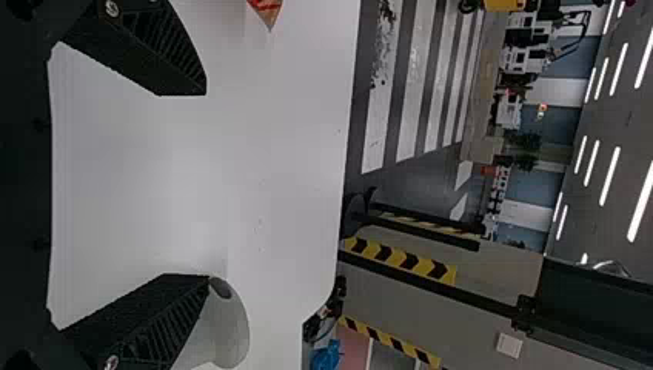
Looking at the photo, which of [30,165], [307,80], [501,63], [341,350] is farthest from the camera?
[501,63]

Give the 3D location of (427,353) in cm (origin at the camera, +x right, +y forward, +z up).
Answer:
(65.4, 227.5, -116.5)

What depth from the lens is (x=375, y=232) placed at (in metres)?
2.549

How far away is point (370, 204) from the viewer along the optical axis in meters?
2.727

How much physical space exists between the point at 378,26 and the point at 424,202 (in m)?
2.711

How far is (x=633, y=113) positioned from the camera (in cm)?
626.7

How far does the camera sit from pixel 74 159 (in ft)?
0.749

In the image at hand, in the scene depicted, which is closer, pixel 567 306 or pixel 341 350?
pixel 567 306

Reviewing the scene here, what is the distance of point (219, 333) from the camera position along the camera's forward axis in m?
0.300

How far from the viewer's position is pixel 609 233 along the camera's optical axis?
5976mm

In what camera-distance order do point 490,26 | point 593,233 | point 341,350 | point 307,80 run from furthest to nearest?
1. point 593,233
2. point 490,26
3. point 341,350
4. point 307,80

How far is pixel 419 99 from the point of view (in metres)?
3.349

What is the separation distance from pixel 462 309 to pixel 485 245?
599 millimetres

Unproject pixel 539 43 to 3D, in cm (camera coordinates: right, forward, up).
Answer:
(492.5, 785.0, 330.8)

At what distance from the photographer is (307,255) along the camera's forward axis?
21.05 inches

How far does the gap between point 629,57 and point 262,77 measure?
1016.2 centimetres

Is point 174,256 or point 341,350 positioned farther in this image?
point 341,350

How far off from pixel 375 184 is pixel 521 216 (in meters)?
12.212

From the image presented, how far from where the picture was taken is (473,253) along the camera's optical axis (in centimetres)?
237.2

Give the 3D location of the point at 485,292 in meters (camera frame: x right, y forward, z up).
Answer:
(0.952, 2.055, -0.671)

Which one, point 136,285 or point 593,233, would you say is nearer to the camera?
point 136,285

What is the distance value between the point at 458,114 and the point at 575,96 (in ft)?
30.224

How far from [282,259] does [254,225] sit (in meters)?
0.091
